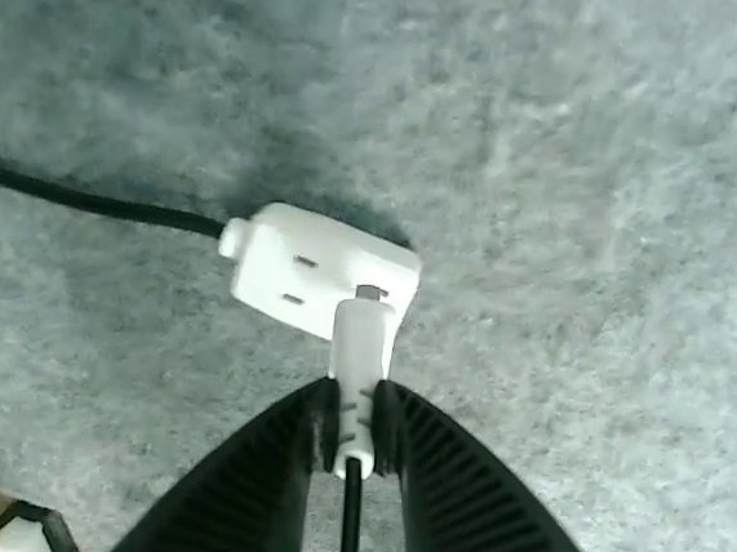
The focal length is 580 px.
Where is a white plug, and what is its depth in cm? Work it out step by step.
Pixel: (305, 262)
Opposite edges: (221, 236), (406, 310)
Apparent size = √((406 - 221)² + (310 - 236)²) = 199 px
Physical size ≈ 5.8 cm
Distance from the camera = focal length × physical size / apparent size = 580 × 5.8 / 199 = 16.9 cm
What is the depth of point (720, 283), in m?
0.18
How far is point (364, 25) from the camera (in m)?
0.15
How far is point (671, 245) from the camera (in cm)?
17.5
